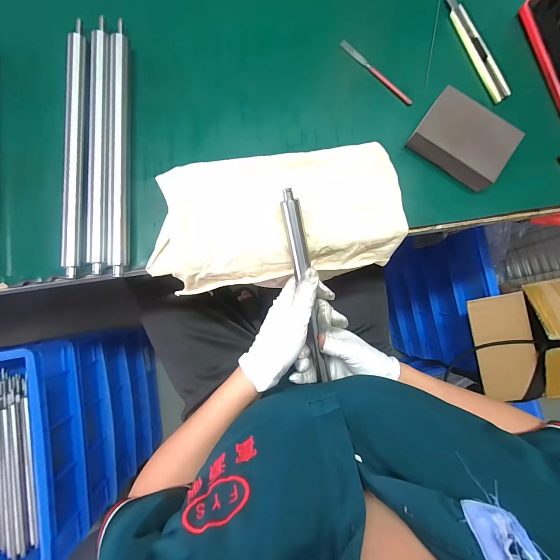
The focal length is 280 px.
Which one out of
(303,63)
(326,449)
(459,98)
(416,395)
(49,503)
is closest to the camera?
(326,449)

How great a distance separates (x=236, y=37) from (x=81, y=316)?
1489 millimetres

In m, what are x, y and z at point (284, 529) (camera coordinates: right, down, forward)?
(0.003, 0.155, 0.175)

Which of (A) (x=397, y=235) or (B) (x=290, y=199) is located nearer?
(B) (x=290, y=199)

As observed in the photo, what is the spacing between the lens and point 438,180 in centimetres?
31.4

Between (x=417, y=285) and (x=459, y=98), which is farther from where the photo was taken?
(x=417, y=285)

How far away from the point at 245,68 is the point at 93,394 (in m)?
0.727

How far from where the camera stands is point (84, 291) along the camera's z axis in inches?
55.02

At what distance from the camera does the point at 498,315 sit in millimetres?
491

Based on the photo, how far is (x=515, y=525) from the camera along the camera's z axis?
0.138 metres

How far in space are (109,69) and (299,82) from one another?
0.659ft

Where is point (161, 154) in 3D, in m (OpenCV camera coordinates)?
(-0.128, -0.135, 0.304)

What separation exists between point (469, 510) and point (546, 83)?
1.430ft

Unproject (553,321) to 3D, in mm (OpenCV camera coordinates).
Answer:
(441, 67, 454)

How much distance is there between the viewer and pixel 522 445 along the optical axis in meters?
0.208

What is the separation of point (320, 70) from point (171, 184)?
216 millimetres

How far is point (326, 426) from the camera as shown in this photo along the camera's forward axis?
223 mm

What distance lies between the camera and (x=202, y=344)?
17.01 inches

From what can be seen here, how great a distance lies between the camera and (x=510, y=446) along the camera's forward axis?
203mm

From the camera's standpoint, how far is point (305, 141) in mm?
312

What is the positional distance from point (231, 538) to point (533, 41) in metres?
0.557

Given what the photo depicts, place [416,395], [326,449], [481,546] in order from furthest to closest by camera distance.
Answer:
[416,395], [326,449], [481,546]

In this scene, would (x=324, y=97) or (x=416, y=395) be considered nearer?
(x=416, y=395)
